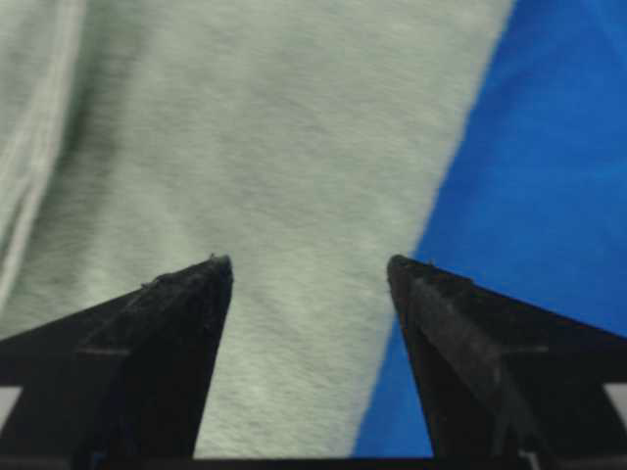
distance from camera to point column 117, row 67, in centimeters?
~26.9 centimeters.
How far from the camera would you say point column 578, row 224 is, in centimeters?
~30.4 centimeters.
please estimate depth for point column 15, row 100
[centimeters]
~27.0 centimeters.
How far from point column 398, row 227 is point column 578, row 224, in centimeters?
~9.7 centimeters.
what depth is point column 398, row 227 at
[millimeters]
~270 millimeters.
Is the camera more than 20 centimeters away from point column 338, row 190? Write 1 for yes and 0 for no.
1
